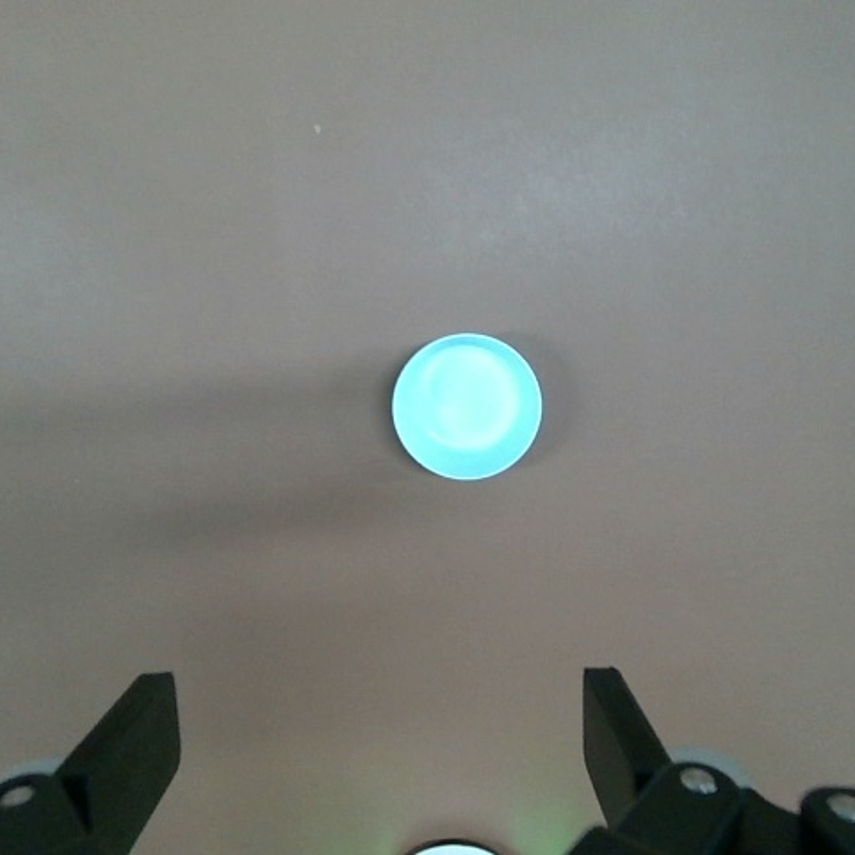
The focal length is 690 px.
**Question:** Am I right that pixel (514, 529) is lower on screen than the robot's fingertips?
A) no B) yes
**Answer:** A) no

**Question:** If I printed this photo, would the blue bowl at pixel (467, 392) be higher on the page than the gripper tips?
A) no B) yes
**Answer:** B) yes

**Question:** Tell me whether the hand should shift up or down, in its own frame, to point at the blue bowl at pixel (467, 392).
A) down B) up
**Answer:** B) up

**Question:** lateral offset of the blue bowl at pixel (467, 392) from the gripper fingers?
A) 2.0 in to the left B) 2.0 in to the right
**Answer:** B) 2.0 in to the right

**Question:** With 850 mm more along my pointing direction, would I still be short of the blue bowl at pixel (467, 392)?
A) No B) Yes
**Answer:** A) No

